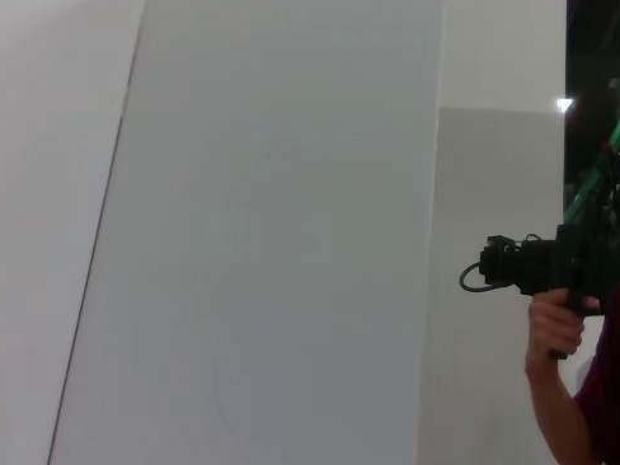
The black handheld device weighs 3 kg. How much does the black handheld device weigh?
The black handheld device weighs 3 kg.
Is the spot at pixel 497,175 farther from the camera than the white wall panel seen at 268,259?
Yes
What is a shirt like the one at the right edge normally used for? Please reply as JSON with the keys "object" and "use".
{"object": "shirt", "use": "clothing worn on the upper body"}
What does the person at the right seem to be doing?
They seem to be holding up a black handheld device by its grip in front of pale panels.
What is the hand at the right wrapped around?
The hand is wrapped around the grip of a black device with a looped cable.
